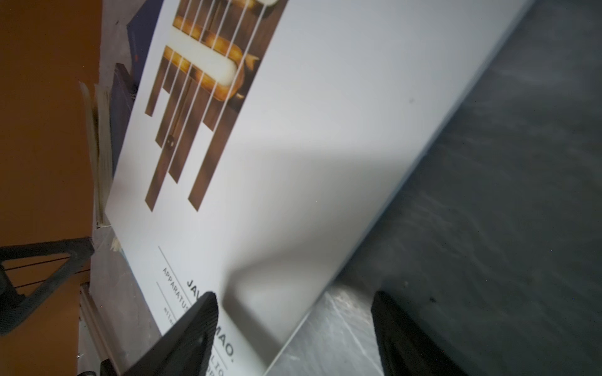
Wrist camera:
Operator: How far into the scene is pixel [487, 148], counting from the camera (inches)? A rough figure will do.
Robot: Approximately 3 in.
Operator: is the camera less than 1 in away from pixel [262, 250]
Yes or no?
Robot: No.
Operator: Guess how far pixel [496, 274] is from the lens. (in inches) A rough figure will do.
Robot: 3 in from the camera.
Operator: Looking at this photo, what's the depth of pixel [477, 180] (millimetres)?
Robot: The camera is 77 mm from pixel [477, 180].
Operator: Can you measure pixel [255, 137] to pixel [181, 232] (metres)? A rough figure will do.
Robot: I get 0.07 m.
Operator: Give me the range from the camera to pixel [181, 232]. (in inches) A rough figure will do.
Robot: The camera is 5 in from pixel [181, 232].
